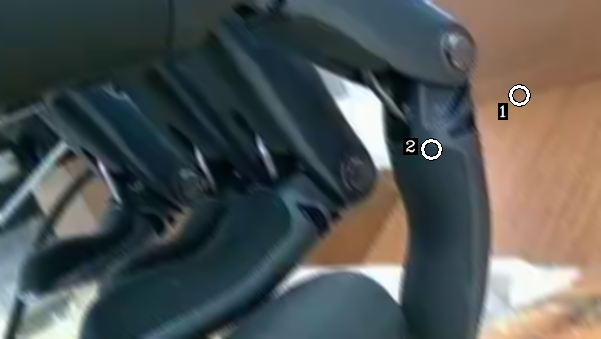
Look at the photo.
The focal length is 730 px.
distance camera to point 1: 28.3 centimeters
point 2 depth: 13.0 centimeters
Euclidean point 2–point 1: 16.9 centimeters
